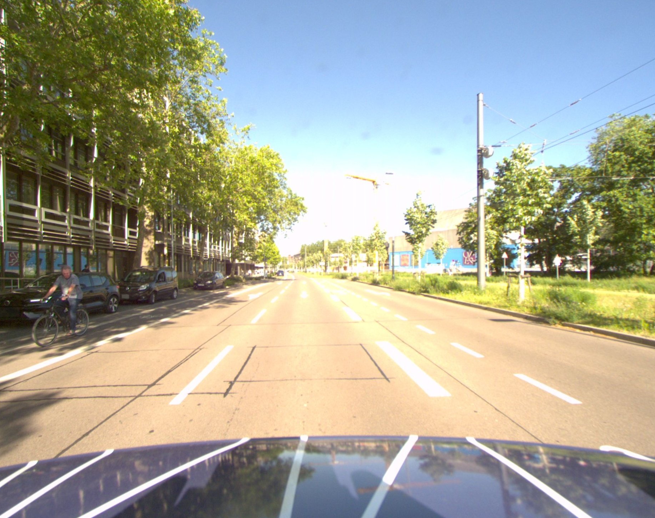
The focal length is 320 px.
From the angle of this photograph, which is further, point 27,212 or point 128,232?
point 128,232

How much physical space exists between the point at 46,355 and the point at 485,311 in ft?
40.1

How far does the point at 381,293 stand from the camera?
67.1 feet

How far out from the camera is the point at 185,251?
36.3 m

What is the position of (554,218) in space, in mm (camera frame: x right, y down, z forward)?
(31370, -5509, 48092)

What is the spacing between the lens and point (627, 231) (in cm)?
3777

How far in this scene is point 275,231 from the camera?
130 ft

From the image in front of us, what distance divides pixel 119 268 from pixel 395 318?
30.3 m

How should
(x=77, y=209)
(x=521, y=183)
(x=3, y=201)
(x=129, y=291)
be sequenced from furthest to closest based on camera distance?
(x=77, y=209)
(x=3, y=201)
(x=129, y=291)
(x=521, y=183)

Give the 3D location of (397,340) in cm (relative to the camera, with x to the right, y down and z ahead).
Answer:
(158, 189, 758)

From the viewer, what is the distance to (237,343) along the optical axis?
23.9ft

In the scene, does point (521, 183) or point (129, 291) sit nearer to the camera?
point (521, 183)

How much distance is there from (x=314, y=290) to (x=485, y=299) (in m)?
12.2

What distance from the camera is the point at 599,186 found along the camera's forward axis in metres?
43.7

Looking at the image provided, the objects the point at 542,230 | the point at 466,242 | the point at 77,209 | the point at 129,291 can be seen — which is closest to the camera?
the point at 129,291

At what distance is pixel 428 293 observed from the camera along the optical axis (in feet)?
56.9

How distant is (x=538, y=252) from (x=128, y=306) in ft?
184

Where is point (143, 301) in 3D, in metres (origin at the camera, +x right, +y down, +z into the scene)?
(-8.49, 1.93, 14.16)

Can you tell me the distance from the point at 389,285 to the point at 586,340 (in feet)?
59.5

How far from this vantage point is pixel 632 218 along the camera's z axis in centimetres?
3504

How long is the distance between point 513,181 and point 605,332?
18.6 feet

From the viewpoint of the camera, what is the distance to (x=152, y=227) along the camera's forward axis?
3098cm
